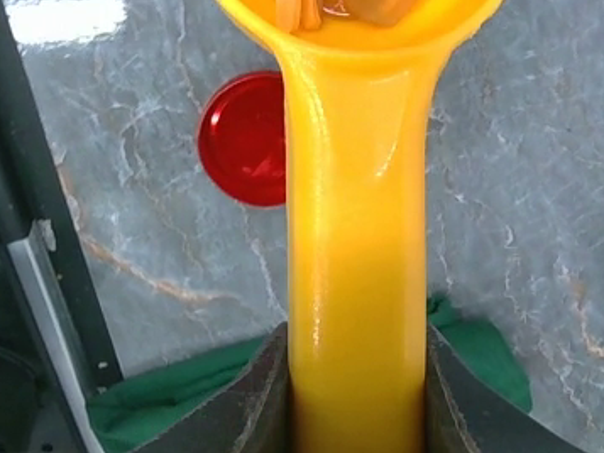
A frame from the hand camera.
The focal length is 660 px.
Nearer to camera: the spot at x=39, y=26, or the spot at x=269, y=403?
spot at x=269, y=403
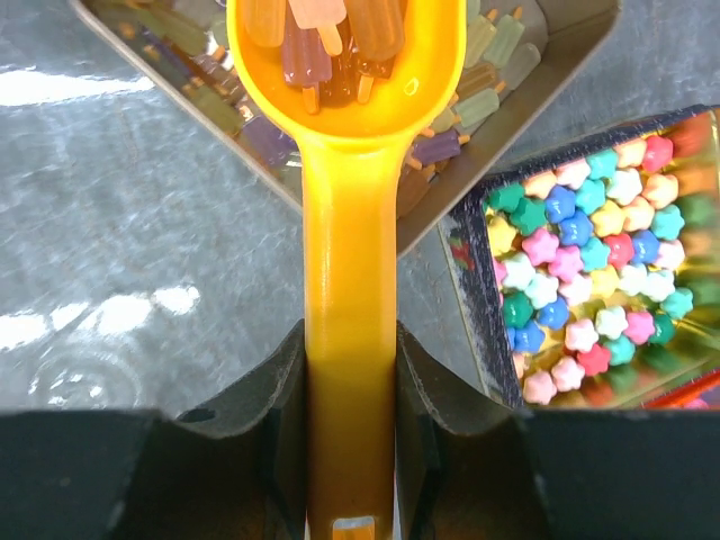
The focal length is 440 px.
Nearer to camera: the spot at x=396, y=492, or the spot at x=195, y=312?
spot at x=396, y=492
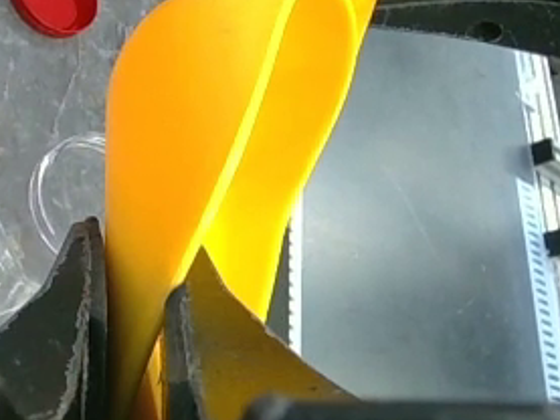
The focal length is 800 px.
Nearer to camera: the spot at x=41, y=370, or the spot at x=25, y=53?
spot at x=41, y=370
